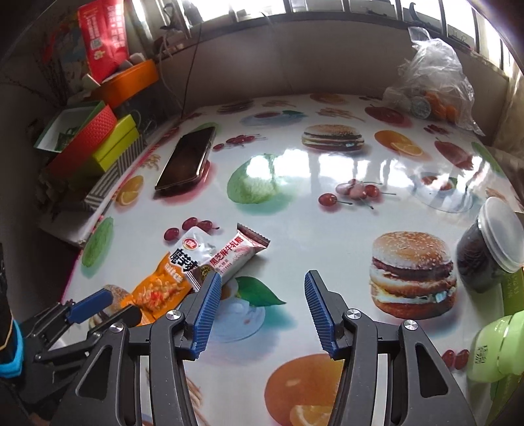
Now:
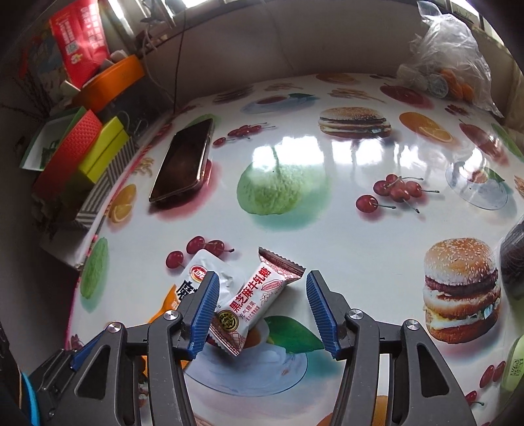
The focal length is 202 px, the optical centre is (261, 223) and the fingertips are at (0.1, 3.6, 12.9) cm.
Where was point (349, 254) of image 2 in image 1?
[307, 235]
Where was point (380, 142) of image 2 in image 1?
[350, 154]
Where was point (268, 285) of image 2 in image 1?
[240, 248]
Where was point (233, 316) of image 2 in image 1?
[211, 269]
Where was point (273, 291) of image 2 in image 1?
[244, 253]
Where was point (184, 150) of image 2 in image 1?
[187, 152]
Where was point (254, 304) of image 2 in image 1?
[228, 261]
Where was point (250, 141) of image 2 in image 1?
[243, 148]
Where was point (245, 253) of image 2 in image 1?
[227, 230]
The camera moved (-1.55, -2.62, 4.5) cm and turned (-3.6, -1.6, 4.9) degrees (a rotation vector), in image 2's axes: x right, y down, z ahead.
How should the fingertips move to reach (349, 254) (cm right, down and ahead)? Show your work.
Match in image 1: (307, 235)
Lens distortion: too large to triangulate
Estimated depth ≈ 13.1 cm
Right of the camera ≈ 6.2 cm
Down from the camera ≈ 2.2 cm
Offset = (right, down, depth) - fingertips = (6.2, 2.2, 13.1) - (0.1, 3.6, 12.9) = (6.1, -1.4, 0.2) cm
Is that point where the fingertips would close? no
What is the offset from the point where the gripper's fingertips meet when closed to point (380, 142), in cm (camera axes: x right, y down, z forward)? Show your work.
Match in image 1: (350, 154)
Lens distortion: too large to triangulate
Estimated depth ≈ 17.8 cm
Right of the camera ≈ 12.9 cm
Down from the camera ≈ -8.7 cm
Offset = (right, down, depth) - fingertips = (12.9, -8.7, 17.8) - (0.1, 3.6, 12.9) = (12.8, -12.3, 4.9) cm
Is that point where the fingertips would close? no
